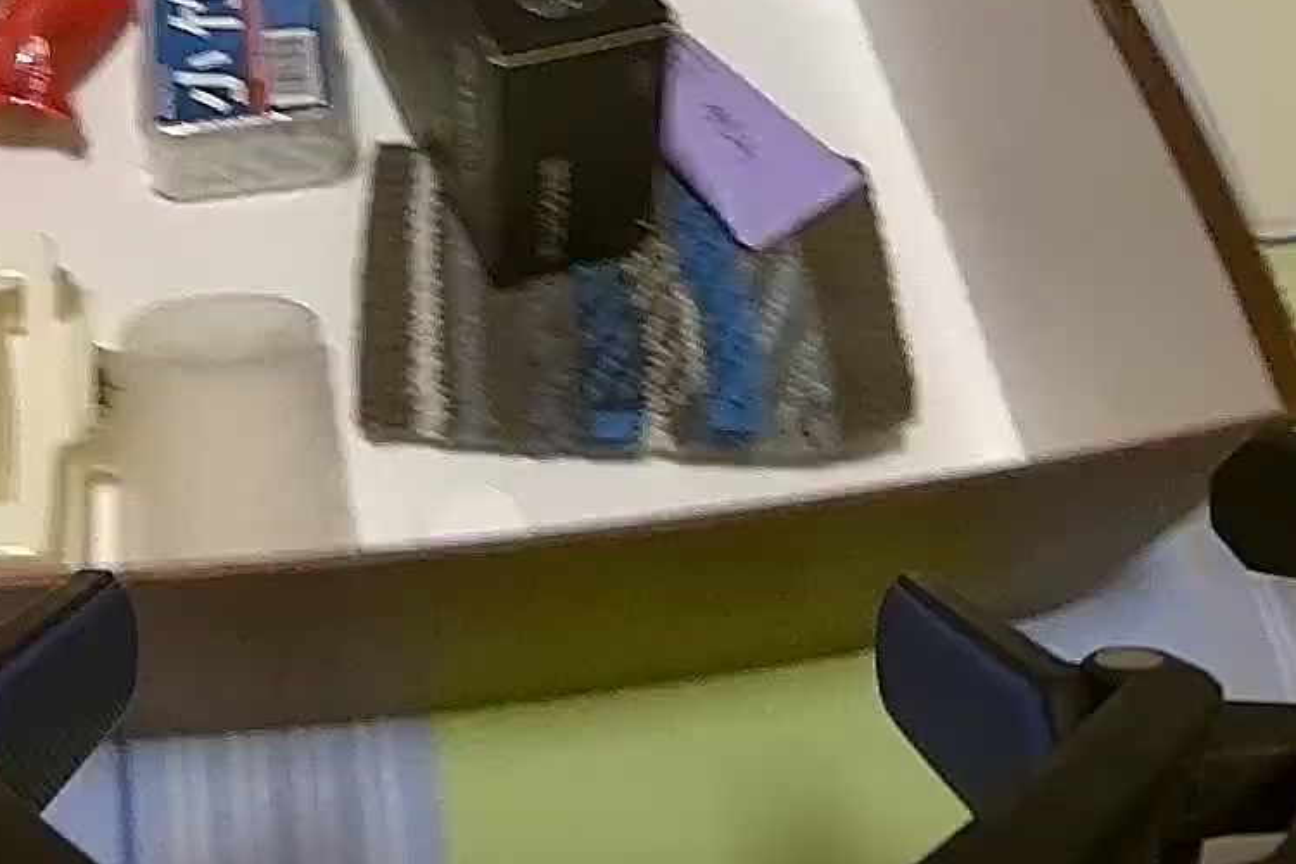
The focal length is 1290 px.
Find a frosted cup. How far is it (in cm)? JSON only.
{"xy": [232, 425], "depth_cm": 30.4}
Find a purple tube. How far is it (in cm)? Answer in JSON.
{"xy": [750, 149], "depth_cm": 35.0}
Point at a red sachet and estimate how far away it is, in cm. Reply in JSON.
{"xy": [25, 37], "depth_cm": 35.3}
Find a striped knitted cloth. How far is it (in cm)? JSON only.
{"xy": [629, 339], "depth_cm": 32.0}
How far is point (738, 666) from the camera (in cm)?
29.1
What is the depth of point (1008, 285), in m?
0.337
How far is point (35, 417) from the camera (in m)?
0.291
